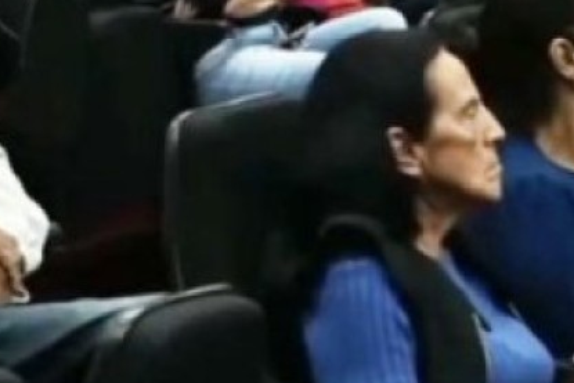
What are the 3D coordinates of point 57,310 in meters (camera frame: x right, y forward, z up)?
(-0.26, 4.56, -0.13)

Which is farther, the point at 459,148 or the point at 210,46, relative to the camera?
the point at 210,46

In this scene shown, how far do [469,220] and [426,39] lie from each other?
384 mm

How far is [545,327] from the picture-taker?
5111mm

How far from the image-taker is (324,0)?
8954 mm

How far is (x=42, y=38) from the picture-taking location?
7760 mm

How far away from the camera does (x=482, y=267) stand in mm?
4875

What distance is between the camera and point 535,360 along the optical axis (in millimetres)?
4670

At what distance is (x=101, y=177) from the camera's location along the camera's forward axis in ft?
25.6

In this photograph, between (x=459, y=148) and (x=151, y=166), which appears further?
(x=151, y=166)

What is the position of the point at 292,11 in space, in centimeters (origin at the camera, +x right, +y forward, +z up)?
(1, 882, 39)

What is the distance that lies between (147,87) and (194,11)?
1.38ft

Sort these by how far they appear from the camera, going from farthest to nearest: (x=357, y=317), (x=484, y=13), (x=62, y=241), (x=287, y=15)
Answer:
(x=287, y=15) → (x=62, y=241) → (x=484, y=13) → (x=357, y=317)

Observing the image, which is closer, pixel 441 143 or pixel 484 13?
pixel 441 143

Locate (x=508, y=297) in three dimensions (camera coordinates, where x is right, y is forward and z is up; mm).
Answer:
(274, 5040, -132)

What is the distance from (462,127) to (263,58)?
337cm

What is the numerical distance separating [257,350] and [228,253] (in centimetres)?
74

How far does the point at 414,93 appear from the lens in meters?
4.58

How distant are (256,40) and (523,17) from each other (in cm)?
287

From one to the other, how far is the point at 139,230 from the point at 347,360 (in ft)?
10.3

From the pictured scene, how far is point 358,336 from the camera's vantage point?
432cm

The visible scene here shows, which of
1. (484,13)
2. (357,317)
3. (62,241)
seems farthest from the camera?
(62,241)

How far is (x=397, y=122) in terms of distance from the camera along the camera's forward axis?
15.0 feet
